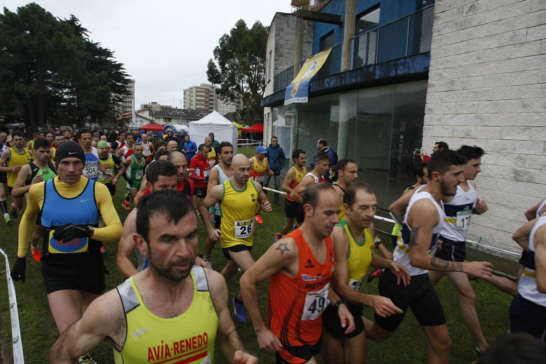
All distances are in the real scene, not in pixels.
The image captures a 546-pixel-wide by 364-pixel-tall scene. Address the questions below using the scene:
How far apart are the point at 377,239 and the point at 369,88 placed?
7794 millimetres

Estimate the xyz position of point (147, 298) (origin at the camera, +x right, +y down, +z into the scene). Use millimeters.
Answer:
(-647, 599, 1737)

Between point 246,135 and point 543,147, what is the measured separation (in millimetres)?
50990

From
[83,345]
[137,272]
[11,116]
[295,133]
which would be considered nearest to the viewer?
[83,345]

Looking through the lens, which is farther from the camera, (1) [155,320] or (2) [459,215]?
(2) [459,215]

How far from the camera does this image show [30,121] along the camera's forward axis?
4522cm

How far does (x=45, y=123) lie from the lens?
4412cm

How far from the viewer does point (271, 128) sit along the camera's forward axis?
21047 mm

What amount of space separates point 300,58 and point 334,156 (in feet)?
25.0

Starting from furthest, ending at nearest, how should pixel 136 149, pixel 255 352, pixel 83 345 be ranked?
pixel 136 149 → pixel 255 352 → pixel 83 345

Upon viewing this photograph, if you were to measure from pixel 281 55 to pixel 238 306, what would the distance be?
18409 mm

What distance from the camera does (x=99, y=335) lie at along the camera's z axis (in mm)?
1685

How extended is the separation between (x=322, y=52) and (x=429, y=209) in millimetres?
11147

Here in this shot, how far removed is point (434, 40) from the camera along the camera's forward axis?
24.8 ft

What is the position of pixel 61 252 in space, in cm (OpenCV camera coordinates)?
(-195, 65, 312)

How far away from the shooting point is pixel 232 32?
4434cm

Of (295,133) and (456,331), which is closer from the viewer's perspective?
(456,331)

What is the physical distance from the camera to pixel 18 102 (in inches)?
1555

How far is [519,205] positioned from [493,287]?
1868 millimetres

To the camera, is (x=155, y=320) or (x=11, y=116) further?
(x=11, y=116)

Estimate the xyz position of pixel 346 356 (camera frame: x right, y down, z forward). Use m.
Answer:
(0.63, 1.51, 2.91)

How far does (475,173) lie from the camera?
4.43 m

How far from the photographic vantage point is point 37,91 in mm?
39312
